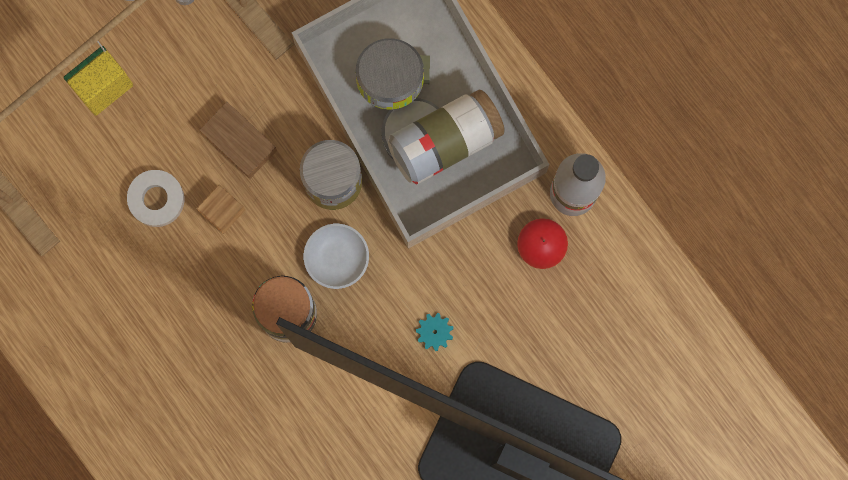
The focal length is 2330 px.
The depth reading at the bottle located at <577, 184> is 2.8 meters.
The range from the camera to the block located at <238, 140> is 2.9 meters.
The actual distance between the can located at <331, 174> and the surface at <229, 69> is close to 0.2 meters.
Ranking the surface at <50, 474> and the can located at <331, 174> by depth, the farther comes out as the surface at <50, 474>.
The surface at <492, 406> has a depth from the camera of 2.9 meters.
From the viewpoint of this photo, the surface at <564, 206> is 2.9 meters away.
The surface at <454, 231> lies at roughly 2.9 meters from the camera.
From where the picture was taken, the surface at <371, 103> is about 2.9 meters away.
